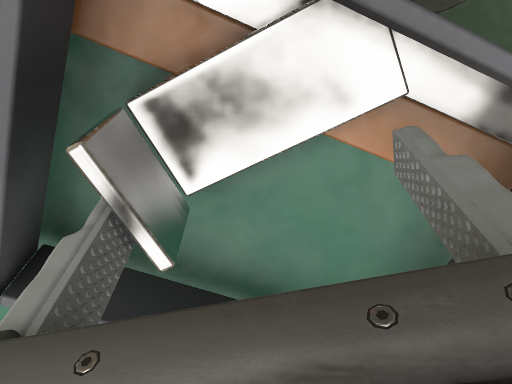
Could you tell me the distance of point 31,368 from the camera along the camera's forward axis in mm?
65

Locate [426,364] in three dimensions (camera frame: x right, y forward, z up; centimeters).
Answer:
(2.3, 4.9, -2.3)

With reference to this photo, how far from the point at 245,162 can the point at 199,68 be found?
0.173 feet

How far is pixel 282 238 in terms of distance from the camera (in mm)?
236

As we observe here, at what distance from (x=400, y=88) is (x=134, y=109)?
0.433 feet

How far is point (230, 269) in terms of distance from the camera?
24.9 cm

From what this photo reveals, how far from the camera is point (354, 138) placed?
0.659ft

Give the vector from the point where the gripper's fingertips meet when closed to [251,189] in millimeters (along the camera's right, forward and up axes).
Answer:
(-4, 66, -3)

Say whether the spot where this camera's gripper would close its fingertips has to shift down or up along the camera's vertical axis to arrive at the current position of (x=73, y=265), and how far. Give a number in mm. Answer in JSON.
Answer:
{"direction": "down", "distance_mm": 28}

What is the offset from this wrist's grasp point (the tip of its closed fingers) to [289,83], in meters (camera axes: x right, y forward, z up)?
(0.015, 0.025, 0.048)

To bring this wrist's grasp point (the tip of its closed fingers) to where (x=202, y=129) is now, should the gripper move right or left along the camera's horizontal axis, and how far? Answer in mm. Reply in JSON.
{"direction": "left", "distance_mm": 28}

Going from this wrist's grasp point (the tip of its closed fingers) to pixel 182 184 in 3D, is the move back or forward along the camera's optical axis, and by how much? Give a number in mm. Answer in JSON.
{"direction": "forward", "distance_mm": 48}

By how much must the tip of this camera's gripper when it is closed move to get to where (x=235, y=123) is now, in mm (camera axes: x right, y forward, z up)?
(-11, 33, 30)

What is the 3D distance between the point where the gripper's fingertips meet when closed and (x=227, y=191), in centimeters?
6.9

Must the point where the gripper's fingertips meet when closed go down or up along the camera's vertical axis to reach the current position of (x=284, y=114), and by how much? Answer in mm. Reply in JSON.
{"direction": "up", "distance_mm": 34}

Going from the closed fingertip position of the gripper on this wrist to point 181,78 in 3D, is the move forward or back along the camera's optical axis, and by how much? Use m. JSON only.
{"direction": "forward", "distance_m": 0.022}

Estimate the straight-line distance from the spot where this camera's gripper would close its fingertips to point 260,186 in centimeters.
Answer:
6.5

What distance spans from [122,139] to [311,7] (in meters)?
0.101

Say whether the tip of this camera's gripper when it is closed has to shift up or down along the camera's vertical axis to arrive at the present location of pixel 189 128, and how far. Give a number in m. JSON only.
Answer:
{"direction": "up", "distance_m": 0.028}

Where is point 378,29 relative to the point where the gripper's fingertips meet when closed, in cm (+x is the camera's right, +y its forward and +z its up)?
(5.5, 1.5, 7.0)
